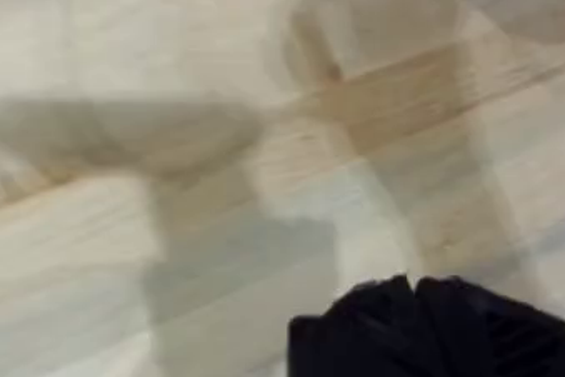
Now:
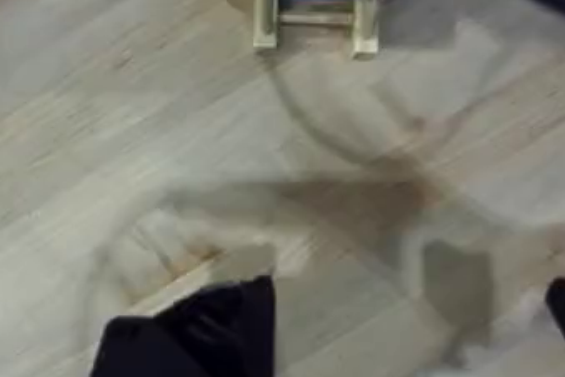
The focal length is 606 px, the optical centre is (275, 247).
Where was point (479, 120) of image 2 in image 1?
[398, 84]
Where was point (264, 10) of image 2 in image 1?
out of view
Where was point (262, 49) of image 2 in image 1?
out of view
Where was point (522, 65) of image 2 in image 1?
[452, 35]
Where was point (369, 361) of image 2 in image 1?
[236, 333]
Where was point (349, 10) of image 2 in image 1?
out of view
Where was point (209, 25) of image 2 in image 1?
out of view
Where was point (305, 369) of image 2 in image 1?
[168, 332]
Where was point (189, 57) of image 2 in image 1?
out of view
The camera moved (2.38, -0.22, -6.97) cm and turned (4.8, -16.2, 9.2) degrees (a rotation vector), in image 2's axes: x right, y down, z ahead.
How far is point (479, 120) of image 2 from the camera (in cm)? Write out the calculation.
In image 1: (398, 84)
Lens distortion: small
With the camera's turn undone = (398, 84) rotated by (-4.8, 16.2, -9.2) degrees = (560, 91)
Parallax in x = 560 − 479 = 81 px
Pixels from centre = 560 − 275 = 285 px
Depth = (focal length × move right − pixels from centre × move ahead) / parallax = (606 × 2.38 − 285 × (-6.97)) / 81 = (1442.28 − (-1986.45)) / 81 = 3428.73 / 81 = 42.3 cm
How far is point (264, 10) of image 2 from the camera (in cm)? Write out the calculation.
In image 1: out of view, so can't triangulate
Depth by eye ≈ 40.1 cm
